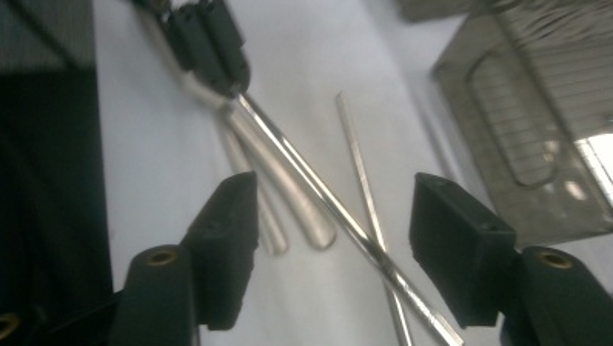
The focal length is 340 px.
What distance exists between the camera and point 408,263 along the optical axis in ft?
0.687

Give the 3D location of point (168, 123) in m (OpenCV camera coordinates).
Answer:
(-0.093, -0.033, 0.225)

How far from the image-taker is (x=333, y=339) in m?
0.189

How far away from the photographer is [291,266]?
20.1 centimetres

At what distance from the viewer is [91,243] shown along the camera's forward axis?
25.7cm

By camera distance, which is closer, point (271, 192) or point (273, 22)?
point (271, 192)

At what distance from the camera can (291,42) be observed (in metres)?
0.260

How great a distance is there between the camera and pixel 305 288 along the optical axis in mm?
198

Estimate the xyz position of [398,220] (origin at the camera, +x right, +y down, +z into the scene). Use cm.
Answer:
(6.0, 3.1, 21.8)

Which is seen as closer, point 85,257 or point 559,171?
point 559,171

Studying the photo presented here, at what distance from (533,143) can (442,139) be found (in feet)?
0.217

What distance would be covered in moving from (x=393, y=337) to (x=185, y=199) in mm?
150

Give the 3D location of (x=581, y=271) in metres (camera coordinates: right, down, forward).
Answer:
(0.051, 0.018, 0.061)

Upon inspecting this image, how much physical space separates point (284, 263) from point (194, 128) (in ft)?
0.355

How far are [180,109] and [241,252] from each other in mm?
177

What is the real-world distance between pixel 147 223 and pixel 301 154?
0.106 meters

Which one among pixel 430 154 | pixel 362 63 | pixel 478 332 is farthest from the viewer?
pixel 362 63

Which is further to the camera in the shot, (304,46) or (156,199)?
(304,46)

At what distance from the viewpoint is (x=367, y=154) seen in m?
0.233

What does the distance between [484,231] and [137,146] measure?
0.211 m

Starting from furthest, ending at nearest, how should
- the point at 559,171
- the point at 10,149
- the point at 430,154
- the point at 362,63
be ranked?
1. the point at 10,149
2. the point at 362,63
3. the point at 430,154
4. the point at 559,171

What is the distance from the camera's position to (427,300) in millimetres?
201

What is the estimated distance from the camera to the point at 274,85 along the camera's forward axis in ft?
0.803
